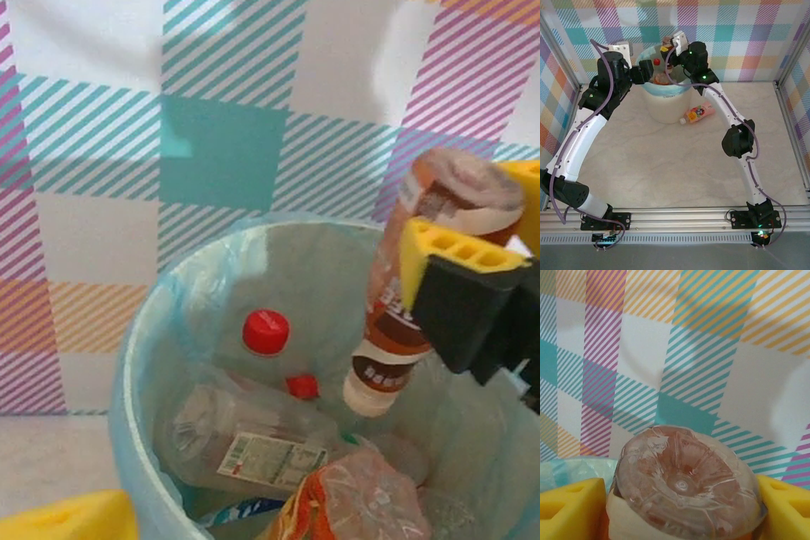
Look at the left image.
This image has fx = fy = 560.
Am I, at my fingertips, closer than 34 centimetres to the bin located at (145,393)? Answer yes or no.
Yes
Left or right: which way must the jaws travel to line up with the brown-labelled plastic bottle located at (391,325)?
Right
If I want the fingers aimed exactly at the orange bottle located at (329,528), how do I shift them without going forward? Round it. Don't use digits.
One centimetre left; twelve centimetres down
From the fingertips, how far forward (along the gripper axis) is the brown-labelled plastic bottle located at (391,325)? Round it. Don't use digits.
Nineteen centimetres
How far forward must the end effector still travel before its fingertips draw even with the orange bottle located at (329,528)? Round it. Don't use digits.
Eleven centimetres
